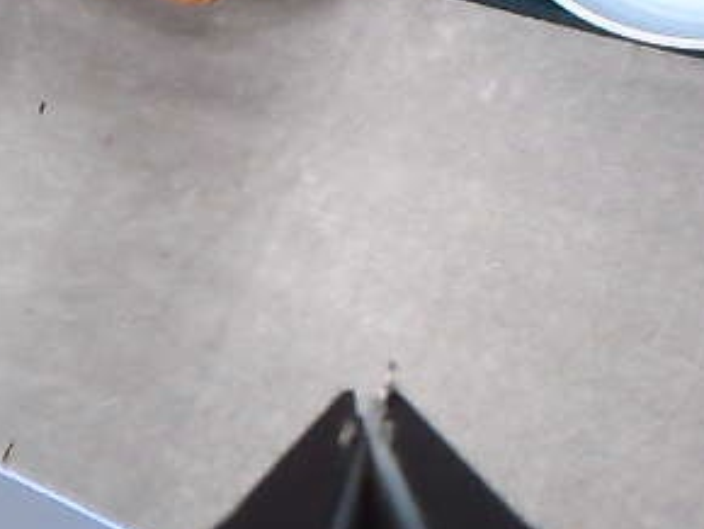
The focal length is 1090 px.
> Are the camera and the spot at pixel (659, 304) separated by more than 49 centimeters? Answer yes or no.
no
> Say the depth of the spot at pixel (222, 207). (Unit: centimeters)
46 centimeters
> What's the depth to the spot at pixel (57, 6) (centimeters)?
52 centimeters
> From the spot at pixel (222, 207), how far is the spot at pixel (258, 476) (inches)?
4 inches
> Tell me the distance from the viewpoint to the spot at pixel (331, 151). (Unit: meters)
0.45 meters
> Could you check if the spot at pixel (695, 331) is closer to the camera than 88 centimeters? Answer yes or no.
yes
